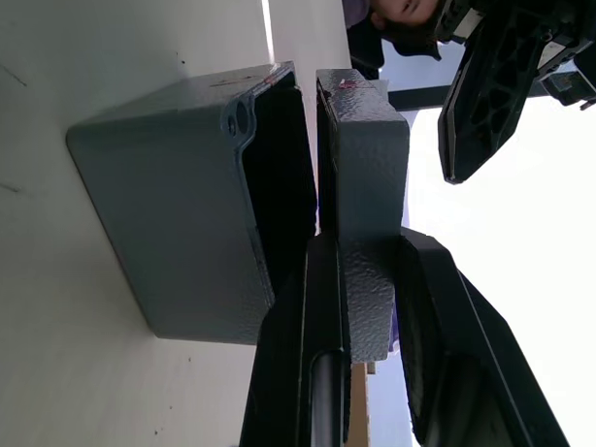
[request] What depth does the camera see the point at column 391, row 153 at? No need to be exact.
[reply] 80 millimeters.
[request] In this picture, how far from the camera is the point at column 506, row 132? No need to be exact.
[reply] 150 millimeters.
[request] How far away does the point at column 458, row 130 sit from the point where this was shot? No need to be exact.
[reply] 150 millimeters.
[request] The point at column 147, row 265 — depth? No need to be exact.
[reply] 102 millimeters.
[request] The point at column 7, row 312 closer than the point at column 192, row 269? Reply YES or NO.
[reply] YES.
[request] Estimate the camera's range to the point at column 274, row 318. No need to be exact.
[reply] 67 millimeters.
